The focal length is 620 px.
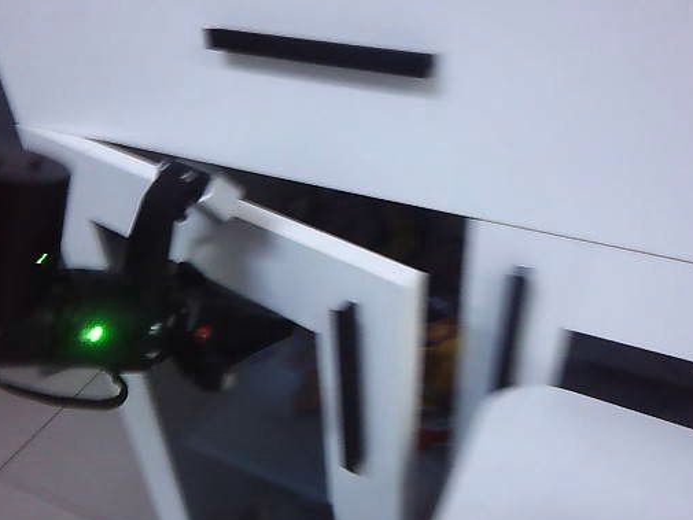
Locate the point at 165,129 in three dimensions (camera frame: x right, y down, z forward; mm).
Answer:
(-135, -97, 468)

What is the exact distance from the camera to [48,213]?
301 millimetres

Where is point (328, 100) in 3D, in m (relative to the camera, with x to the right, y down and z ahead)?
(-0.011, -0.100, 0.395)

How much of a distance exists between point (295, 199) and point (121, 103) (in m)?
0.152

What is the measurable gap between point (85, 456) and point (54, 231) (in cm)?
120.6

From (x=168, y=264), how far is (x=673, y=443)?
326mm

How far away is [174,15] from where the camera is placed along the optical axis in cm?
40.9

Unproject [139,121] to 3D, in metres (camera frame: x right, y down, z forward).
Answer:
(-0.156, -0.105, 0.474)

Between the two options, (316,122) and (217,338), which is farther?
(316,122)

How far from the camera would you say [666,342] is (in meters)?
0.386

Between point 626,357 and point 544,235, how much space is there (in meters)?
0.102

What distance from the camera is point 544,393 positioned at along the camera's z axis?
16.76 inches

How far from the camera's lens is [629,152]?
0.334 m

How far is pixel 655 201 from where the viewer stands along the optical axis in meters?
0.342

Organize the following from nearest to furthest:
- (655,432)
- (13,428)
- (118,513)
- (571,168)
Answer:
(571,168), (655,432), (118,513), (13,428)

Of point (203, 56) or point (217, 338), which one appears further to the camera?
point (203, 56)

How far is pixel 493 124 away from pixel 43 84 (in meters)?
0.357

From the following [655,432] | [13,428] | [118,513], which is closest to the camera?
[655,432]

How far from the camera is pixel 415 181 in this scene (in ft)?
1.310

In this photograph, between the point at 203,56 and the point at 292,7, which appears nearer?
the point at 292,7

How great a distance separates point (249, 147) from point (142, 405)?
44.0 centimetres

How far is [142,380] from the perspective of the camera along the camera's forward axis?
730 mm

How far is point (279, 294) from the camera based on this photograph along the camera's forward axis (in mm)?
414
